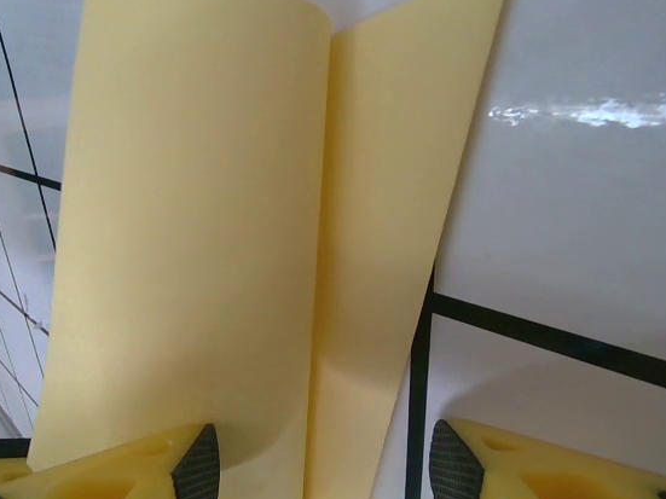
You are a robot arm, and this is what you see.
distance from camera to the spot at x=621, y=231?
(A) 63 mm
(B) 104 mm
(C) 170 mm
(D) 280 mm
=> (A) 63 mm
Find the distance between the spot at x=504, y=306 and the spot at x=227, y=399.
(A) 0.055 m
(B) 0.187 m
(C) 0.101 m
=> (A) 0.055 m
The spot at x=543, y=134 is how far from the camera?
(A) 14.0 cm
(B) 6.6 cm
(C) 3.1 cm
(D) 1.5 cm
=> (B) 6.6 cm
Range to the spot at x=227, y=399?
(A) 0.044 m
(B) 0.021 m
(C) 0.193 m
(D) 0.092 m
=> (D) 0.092 m
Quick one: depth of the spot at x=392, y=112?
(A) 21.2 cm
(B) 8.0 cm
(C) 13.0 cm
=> (B) 8.0 cm
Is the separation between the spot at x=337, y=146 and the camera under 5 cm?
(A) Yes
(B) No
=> (B) No
